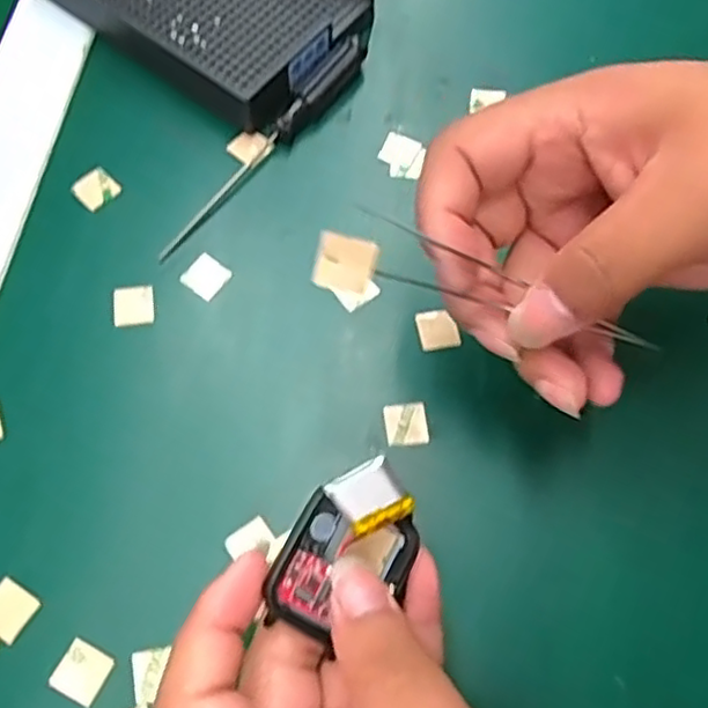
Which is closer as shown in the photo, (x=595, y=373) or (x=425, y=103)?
(x=595, y=373)

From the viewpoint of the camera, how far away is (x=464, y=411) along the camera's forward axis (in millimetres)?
287

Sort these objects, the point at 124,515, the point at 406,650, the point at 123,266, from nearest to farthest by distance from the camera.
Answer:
the point at 406,650
the point at 124,515
the point at 123,266

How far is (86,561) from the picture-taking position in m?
0.256

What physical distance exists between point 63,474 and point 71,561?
3.1cm

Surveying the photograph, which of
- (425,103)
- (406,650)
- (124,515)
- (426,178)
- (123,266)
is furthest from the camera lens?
(425,103)

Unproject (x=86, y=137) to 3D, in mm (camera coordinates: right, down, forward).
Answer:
(-117, -95, 322)

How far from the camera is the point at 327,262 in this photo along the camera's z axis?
0.203 m

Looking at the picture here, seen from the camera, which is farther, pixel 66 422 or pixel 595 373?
pixel 66 422

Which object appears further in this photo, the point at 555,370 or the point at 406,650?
the point at 555,370

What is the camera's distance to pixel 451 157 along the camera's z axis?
22.0cm

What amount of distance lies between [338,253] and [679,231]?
0.090 metres

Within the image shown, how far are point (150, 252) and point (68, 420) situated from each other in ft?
0.245

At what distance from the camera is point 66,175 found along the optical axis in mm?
314

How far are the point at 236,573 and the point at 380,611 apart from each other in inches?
1.63

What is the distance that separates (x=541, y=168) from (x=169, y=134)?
0.577ft

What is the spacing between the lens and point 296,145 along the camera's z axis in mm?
324

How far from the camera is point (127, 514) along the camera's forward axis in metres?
0.264

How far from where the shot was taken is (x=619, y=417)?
0.290 meters

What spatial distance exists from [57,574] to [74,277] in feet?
0.376

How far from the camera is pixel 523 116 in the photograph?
21.5cm

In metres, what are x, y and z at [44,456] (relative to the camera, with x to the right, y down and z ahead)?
(-0.113, 0.037, 0.269)

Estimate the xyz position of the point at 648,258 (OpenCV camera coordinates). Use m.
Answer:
(0.079, -0.025, 0.198)
